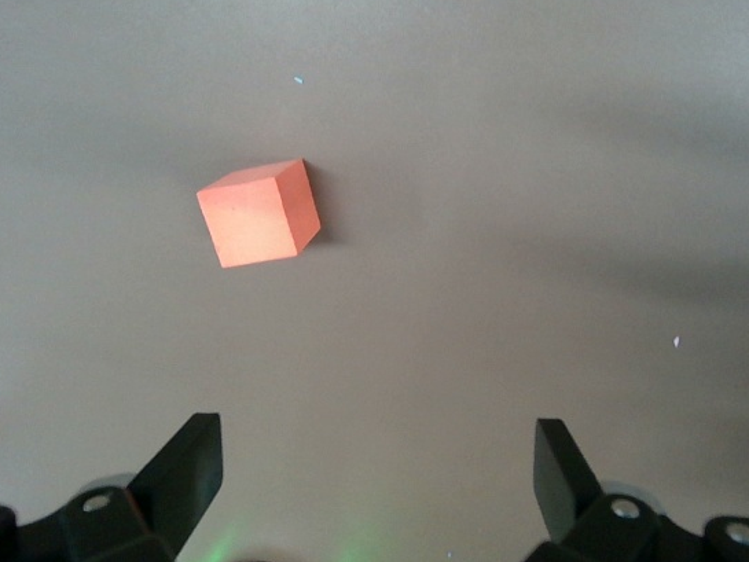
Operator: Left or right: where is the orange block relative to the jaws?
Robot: From what I can see, left.
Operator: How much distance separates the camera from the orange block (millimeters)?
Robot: 377 mm, roughly.
